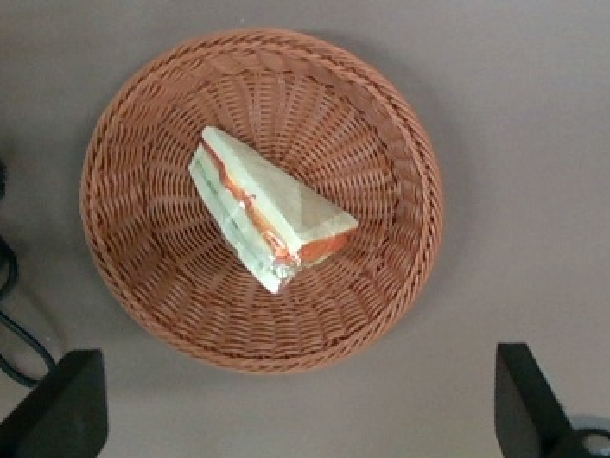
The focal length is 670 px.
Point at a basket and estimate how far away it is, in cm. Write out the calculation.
Pixel: (301, 99)
Endpoints: (82, 201), (441, 201)
Apparent size = 441 − 82 = 359 px
True size ≈ 28.8 cm
Distance = focal length × true size / apparent size = 670 × 28.8 / 359 = 53.7 cm
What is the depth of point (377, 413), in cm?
64.7
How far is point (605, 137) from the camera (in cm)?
58.9
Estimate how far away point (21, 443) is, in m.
0.110
